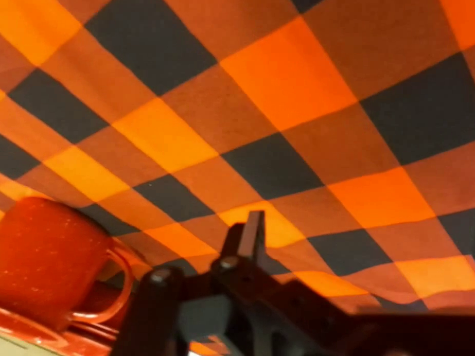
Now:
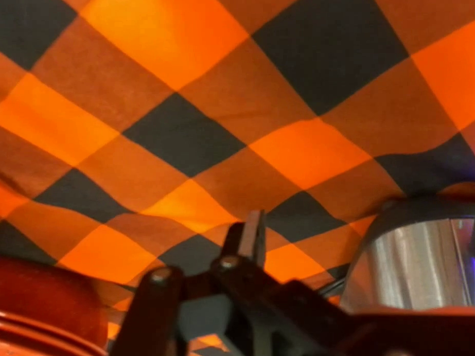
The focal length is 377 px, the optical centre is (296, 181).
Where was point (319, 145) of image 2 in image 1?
[331, 282]
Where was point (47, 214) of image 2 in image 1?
hidden
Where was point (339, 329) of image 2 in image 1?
on the gripper
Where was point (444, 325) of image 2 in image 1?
on the gripper
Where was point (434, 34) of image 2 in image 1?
[401, 259]
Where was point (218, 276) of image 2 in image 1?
on the gripper
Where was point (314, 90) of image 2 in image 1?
[332, 263]
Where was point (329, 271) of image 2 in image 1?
hidden
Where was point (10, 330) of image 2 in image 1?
hidden
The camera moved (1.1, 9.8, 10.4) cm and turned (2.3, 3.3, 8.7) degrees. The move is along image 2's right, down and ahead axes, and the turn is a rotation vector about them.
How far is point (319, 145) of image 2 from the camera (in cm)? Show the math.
Same point in image 1: (331, 282)
Lens distortion: small
Without the rotation = (331, 282) rotated by (-2.3, -3.3, -8.7) degrees = (326, 293)
Parallax in y = 293 - 145 = 148 px
Pixels from centre = 293 - 181 = 112 px
Depth = (focal length * move down - pixels from centre * move ahead) / parallax = (377 * 9.8 - 112 * 10.4) / 148 = (3694.6 - 1164.8) / 148 = 2529.8 / 148 = 17.1 cm
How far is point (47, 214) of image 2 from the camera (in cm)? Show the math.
Same point in image 1: hidden, so can't triangulate
Depth: about 21.9 cm
